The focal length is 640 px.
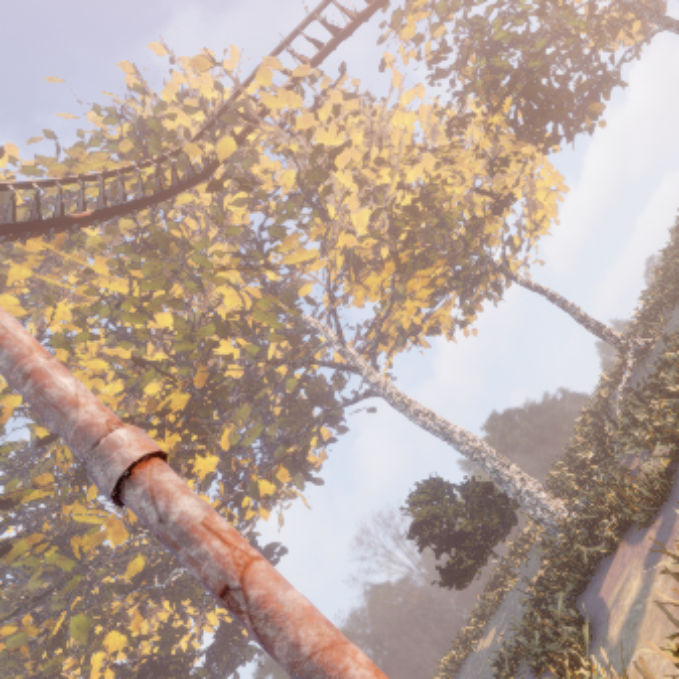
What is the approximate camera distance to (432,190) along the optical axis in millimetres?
31819

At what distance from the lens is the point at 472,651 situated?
116 feet

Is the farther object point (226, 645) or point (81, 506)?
point (226, 645)

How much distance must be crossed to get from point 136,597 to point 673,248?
1507 inches

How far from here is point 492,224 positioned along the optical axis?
33069mm

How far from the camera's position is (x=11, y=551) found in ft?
88.3

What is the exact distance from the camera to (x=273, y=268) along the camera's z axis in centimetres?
2833

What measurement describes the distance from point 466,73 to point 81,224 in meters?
19.8

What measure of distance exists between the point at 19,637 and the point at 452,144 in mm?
30266

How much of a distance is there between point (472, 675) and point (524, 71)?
90.4ft

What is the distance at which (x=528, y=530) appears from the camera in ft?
115

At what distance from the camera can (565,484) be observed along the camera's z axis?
33642 mm

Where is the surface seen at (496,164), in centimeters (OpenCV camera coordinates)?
(798, -895, 3144)

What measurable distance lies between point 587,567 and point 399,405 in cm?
1226

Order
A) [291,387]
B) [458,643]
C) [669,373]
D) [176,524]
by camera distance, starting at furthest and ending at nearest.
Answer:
1. [458,643]
2. [291,387]
3. [669,373]
4. [176,524]

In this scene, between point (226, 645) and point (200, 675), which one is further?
point (226, 645)

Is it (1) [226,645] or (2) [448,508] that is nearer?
(2) [448,508]

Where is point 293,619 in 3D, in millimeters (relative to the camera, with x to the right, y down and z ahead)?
(-114, 707, 1755)

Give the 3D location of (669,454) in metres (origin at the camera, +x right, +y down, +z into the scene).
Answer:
(9.04, 3.04, 17.65)

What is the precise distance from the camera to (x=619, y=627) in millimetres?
15250

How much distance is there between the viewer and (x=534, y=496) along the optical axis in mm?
27639

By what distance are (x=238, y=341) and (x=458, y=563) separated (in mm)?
14137

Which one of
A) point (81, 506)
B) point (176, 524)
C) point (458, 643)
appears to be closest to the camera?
point (176, 524)
